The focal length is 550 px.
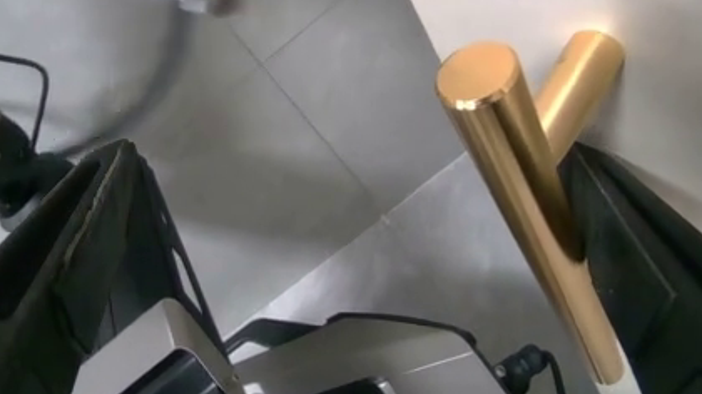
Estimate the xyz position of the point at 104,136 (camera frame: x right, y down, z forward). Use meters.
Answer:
(-0.290, -0.072, 0.621)

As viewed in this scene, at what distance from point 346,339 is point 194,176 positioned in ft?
0.973

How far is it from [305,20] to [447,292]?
1.444 ft

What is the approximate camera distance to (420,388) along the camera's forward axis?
21.39 inches

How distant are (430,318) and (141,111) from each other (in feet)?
1.616

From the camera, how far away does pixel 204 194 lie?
73.9cm

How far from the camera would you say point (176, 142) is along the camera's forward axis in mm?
667

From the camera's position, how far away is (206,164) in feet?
2.315

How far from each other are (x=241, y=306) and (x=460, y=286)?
37.2 cm

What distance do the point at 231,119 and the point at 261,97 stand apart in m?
0.047

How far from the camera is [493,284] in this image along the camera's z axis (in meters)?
0.792

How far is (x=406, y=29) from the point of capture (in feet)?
2.241

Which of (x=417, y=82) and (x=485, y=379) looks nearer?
(x=485, y=379)

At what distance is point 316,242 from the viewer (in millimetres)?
896

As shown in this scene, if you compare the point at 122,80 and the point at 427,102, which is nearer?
the point at 122,80

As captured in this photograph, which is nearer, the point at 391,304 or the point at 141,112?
the point at 141,112

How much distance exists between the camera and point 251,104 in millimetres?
670

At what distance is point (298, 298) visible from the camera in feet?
3.035

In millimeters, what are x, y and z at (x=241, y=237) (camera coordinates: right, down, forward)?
(-166, 62, 824)

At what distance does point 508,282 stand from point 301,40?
0.435 m

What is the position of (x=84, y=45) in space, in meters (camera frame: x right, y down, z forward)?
(-0.279, -0.159, 0.545)
